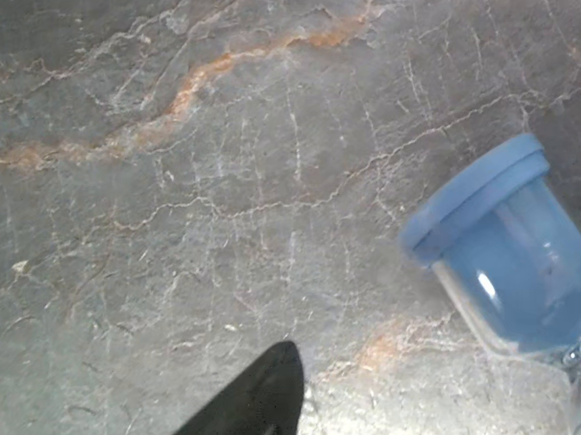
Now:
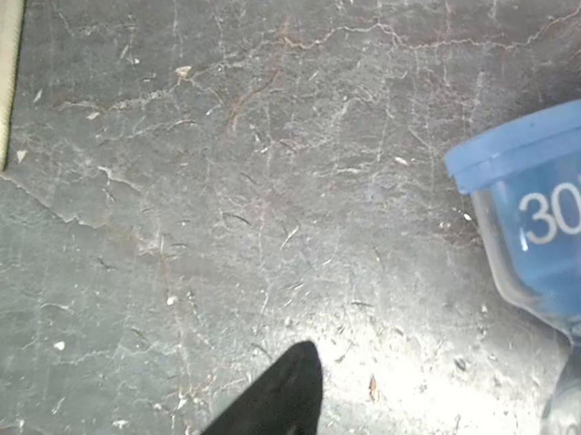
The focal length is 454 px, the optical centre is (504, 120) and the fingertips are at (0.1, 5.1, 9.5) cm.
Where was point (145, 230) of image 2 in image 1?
out of view
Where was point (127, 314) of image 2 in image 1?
out of view
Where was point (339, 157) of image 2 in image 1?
[174, 332]
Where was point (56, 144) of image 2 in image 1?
out of view
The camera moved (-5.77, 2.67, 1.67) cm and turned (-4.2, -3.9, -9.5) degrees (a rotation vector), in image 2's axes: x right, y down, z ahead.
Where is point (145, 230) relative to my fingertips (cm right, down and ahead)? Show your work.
Match in image 1: out of view, so can't triangulate
Estimated depth ≈ 17.2 cm
Right of the camera ≈ -13.7 cm
Down from the camera ≈ 3.9 cm
Offset = (right, down, depth) - fingertips = (-13.7, 3.9, 17.2) - (0.1, 5.1, 9.5) = (-13.8, -1.2, 7.7) cm
Between the fingers? no
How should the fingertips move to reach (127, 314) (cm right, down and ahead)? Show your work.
Match in image 1: out of view, so can't triangulate
Estimated depth ≈ 17.2 cm
Right of the camera ≈ -14.4 cm
Down from the camera ≈ 6.9 cm
Offset = (right, down, depth) - fingertips = (-14.4, 6.9, 17.2) - (0.1, 5.1, 9.5) = (-14.5, 1.8, 7.7) cm
Between the fingers? no
